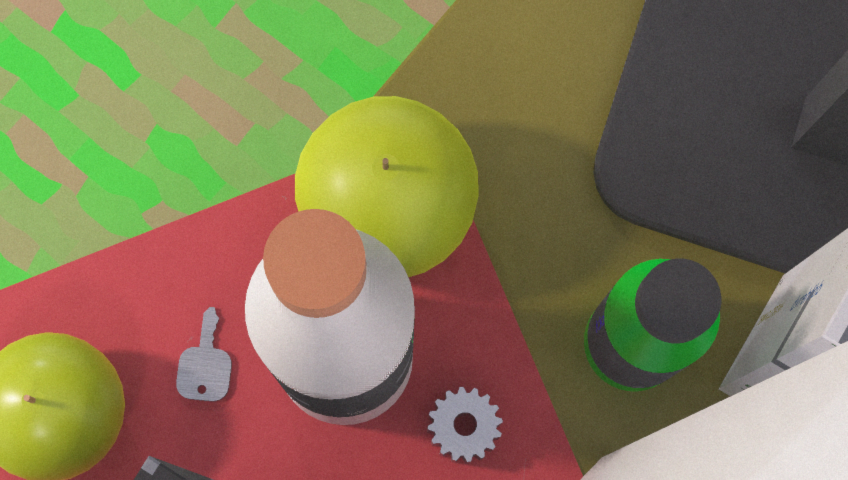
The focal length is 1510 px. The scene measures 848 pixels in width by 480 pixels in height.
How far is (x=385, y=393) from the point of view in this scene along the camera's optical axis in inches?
23.49

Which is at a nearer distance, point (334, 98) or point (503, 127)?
point (503, 127)

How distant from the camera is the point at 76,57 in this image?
1.354 m

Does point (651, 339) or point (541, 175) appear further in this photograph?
point (541, 175)

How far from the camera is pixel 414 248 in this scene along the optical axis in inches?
24.50

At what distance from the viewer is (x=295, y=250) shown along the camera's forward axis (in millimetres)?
445

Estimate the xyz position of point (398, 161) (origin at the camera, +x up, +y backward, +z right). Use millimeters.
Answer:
(32, -614, -10)

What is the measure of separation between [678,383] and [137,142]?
2.545 feet

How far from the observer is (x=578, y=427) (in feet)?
2.189

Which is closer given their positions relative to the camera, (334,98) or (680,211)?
(680,211)

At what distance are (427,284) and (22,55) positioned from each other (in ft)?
2.585

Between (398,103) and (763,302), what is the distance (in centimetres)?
19.0

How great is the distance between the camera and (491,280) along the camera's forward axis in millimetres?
679

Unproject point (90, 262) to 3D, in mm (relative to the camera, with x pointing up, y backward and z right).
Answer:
(-10, -678, -149)

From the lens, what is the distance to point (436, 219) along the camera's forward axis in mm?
620

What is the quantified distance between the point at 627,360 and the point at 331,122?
157 mm

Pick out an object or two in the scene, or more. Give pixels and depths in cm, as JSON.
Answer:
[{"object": "gear", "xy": [472, 411], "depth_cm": 64.9}]

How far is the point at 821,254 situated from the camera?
60.7cm
